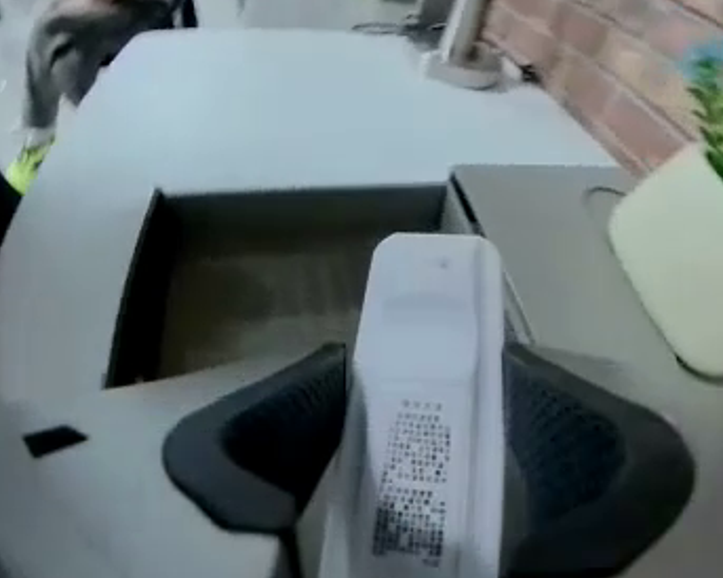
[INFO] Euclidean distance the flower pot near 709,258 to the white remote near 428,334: 14.5 cm
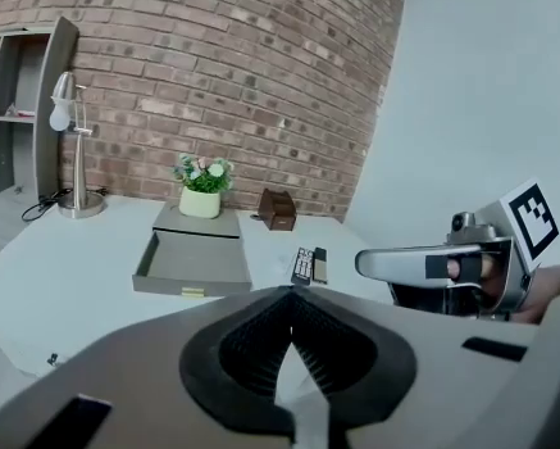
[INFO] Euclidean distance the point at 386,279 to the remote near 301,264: 41.3 cm
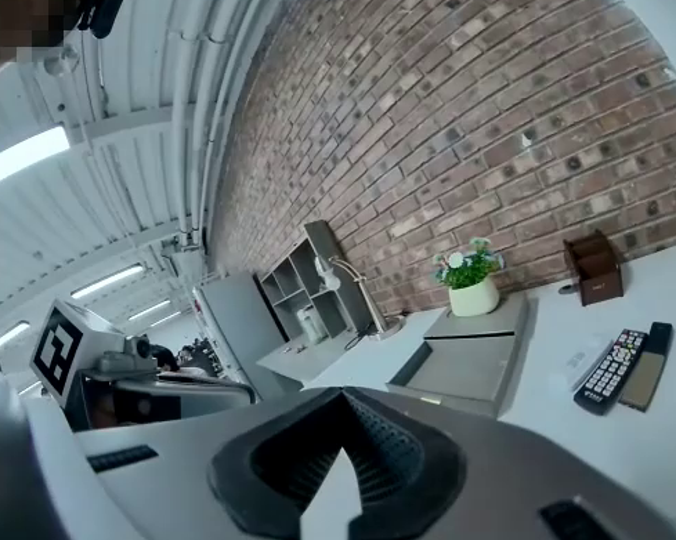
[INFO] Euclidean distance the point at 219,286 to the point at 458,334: 196.1 cm
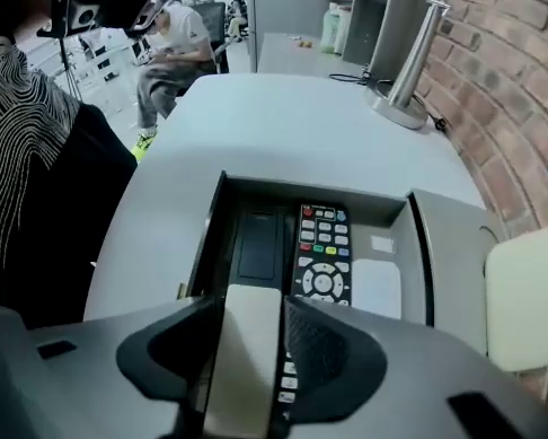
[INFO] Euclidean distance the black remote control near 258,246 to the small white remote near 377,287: 10.2 cm
